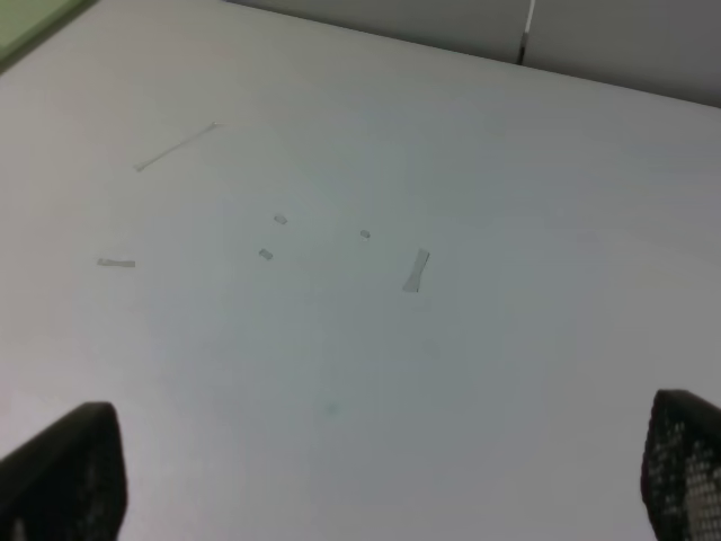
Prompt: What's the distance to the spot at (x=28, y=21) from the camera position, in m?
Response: 0.679

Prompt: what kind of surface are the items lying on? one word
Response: Table

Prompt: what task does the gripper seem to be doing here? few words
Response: Probably picking up small flat pieces

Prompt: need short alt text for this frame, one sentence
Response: Small, thin grey pieces lie scattered on a plain white surface, with dark gripper fingers at the lower corners.

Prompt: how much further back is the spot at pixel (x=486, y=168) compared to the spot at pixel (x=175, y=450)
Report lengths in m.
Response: 0.163

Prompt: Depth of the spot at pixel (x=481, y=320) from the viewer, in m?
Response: 0.452

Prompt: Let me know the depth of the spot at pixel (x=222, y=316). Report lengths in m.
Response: 0.453

